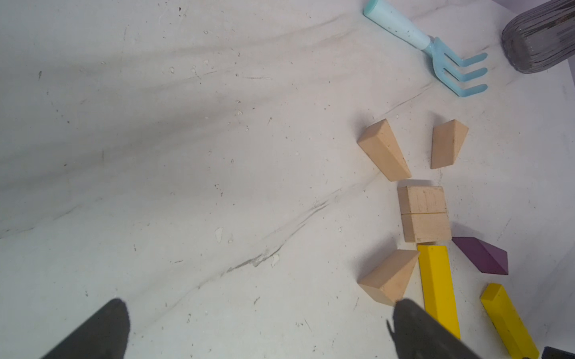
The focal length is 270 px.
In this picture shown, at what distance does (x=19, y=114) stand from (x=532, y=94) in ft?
2.389

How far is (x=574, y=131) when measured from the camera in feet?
1.857

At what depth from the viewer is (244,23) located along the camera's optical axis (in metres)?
0.273

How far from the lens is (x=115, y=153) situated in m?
0.199

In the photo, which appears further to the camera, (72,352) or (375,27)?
(375,27)

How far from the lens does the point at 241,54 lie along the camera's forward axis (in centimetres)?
26.5

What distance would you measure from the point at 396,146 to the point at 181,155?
22.1cm

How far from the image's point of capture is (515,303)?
391 mm

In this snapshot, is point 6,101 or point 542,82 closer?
point 6,101

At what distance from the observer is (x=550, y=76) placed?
57.0 cm

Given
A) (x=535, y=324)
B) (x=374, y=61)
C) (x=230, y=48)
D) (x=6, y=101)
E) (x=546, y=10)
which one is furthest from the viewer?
(x=546, y=10)

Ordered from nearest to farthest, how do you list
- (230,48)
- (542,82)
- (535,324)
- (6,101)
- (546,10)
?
(6,101) < (230,48) < (535,324) < (546,10) < (542,82)

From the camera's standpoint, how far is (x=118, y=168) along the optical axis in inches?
7.81

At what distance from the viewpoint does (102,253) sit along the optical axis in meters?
0.186

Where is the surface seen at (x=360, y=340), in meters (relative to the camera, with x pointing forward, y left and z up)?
(0.272, -0.068, -0.142)

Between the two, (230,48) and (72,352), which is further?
(230,48)

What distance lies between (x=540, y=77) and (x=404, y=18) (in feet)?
1.248

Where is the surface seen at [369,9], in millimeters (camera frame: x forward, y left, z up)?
(348, -104, 207)

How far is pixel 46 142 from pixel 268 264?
19.4 centimetres

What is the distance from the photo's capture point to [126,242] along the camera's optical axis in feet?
0.637

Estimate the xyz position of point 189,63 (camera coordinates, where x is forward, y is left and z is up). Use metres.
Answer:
(0.238, 0.092, 0.102)

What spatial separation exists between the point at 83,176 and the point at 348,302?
25.3 cm

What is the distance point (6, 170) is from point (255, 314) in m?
0.207
